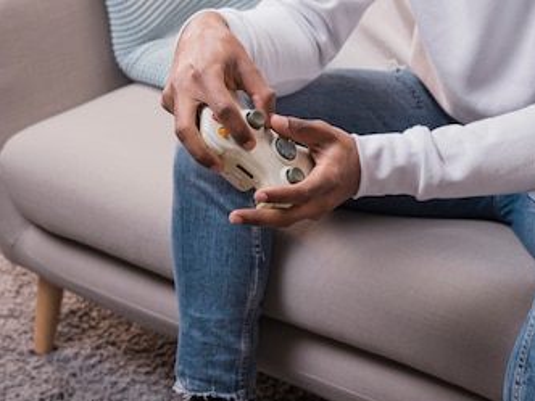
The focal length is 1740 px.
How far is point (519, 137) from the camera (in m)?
2.073
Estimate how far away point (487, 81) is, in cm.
230.9
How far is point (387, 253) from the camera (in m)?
2.252
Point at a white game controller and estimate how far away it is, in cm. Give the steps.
Pixel: (257, 160)
Edge pixels: (200, 126), (303, 179)
Size in pixels = sqrt((303 - 200)^2 + (179 - 126)^2) = 116 px
True size: about 13.6 cm
Distance from the camera = focal length * true size / size in pixels = 1740 * 13.6 / 116 = 204.0 cm
